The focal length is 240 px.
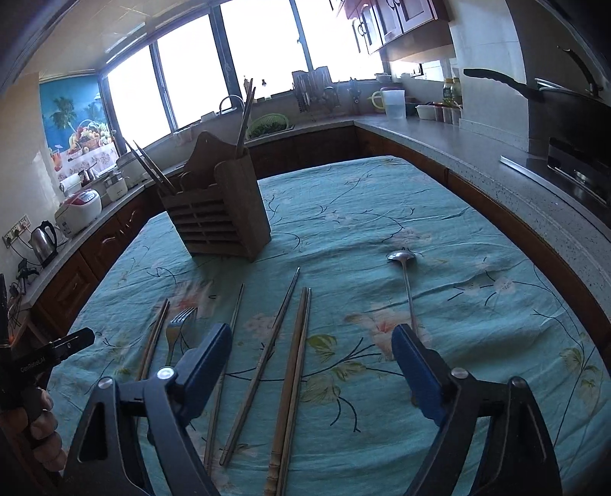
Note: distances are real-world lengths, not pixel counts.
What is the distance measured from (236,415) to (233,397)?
0.057ft

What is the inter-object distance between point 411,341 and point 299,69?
2.11 m

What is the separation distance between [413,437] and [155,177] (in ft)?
1.41

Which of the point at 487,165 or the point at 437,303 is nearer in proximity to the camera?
the point at 437,303

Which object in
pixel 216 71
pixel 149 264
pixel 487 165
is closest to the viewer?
pixel 487 165

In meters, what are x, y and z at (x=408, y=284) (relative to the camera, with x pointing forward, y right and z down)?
(0.225, 0.099, 0.023)

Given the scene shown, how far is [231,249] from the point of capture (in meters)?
0.32

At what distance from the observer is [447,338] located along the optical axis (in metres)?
0.17

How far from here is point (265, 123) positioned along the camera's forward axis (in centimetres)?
140.2

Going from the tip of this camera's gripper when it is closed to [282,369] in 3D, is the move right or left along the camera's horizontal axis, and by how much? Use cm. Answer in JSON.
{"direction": "left", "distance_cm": 2.5}

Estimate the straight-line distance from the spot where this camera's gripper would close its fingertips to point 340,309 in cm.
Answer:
9.7

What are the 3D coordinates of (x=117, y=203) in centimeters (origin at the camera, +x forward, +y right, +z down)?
(106.0, -120.0, -36.0)

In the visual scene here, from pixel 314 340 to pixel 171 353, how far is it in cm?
16.1

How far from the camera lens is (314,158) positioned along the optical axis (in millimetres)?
1278

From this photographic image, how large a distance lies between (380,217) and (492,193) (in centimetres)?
19.8

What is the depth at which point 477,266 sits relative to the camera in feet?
0.72

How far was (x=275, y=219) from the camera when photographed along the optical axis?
40.6 cm

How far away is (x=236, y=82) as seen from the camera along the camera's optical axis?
1.47 m

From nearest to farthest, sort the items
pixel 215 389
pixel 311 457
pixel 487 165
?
1. pixel 311 457
2. pixel 215 389
3. pixel 487 165

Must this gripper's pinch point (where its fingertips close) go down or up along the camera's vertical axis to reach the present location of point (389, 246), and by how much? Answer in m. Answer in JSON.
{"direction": "up", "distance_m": 0.055}

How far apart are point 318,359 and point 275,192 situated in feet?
1.36

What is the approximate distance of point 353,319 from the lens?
0.21 meters

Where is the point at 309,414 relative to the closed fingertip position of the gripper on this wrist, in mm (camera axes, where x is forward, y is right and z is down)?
(18, -2, 77)

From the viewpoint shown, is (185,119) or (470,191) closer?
(470,191)

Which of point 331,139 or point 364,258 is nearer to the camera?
point 364,258

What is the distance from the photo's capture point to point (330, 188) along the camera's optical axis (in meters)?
0.47

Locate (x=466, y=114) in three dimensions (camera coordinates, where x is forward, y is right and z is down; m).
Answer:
(0.598, 0.578, -0.546)
